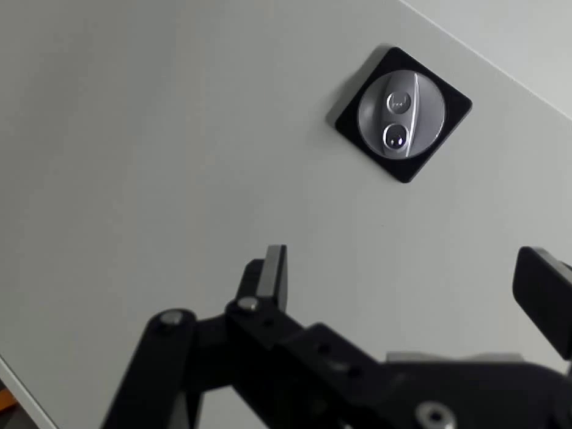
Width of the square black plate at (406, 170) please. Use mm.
101mm wide.
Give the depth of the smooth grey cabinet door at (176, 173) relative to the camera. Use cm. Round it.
46cm.
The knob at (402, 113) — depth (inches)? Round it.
Its depth is about 15in.
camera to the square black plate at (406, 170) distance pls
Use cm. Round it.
Its depth is about 39cm.
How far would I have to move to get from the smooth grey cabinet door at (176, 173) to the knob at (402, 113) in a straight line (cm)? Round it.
My estimate is 25cm.
